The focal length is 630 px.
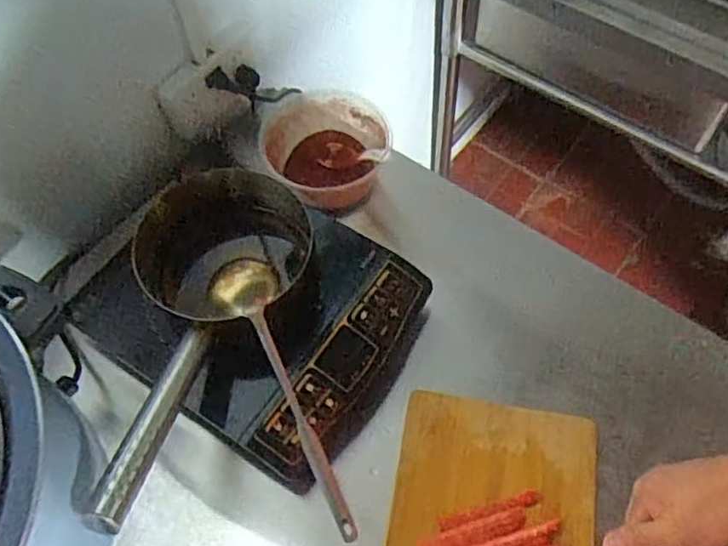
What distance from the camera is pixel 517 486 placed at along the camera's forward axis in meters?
0.614

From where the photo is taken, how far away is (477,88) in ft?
4.445

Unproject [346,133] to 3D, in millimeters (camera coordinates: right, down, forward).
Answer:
(-22, -178, 816)

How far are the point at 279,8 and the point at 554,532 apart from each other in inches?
39.20

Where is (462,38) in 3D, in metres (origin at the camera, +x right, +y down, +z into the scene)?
(0.169, -0.401, 1.087)

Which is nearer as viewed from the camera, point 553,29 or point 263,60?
point 553,29

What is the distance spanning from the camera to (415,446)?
642 millimetres

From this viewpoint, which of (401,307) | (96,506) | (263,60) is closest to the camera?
(96,506)

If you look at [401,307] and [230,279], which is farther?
[401,307]

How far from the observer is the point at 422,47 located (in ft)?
4.126

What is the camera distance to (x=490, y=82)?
1.343 meters

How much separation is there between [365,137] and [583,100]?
47.6 centimetres

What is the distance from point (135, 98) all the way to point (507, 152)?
3.172 ft

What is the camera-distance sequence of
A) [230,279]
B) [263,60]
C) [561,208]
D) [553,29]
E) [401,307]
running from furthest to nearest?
[561,208] → [263,60] → [553,29] → [401,307] → [230,279]

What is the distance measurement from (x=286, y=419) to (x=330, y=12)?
33.03 inches

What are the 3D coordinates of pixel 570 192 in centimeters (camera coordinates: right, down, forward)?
(48.0, -18.6, 146.4)

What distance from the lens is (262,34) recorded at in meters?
1.235

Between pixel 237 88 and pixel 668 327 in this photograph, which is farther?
pixel 237 88

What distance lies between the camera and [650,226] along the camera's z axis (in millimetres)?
1405

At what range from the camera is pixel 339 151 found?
0.805m

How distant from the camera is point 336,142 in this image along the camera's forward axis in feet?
2.660

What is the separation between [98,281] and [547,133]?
109.0cm

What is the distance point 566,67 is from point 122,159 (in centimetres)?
70.2
